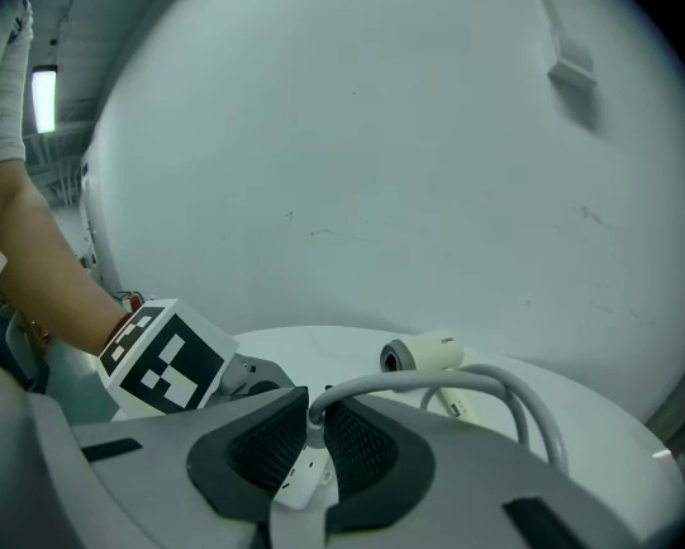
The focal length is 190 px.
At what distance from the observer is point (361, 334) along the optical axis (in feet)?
1.265

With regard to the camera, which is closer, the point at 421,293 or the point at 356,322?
the point at 421,293

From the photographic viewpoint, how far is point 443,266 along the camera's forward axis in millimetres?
337

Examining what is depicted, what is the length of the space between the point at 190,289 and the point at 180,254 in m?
0.145

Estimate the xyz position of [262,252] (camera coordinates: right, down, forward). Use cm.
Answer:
(-20.1, -5.7, 45.7)

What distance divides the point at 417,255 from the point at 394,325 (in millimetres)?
158

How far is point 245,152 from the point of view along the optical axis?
38.1 centimetres

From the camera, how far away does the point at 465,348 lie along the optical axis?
14.14 inches

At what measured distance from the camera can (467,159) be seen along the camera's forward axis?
263 mm

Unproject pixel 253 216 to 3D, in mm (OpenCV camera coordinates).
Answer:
(-215, -147, 431)

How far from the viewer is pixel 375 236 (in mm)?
361

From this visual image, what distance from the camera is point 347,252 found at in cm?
38.9

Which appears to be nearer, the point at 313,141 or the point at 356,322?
the point at 313,141

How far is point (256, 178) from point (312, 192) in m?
0.152

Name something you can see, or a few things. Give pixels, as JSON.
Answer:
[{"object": "grey cord", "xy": [470, 383]}]

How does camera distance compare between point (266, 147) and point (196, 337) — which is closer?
point (196, 337)

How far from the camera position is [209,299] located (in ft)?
1.964

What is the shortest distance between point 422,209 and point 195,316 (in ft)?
1.140
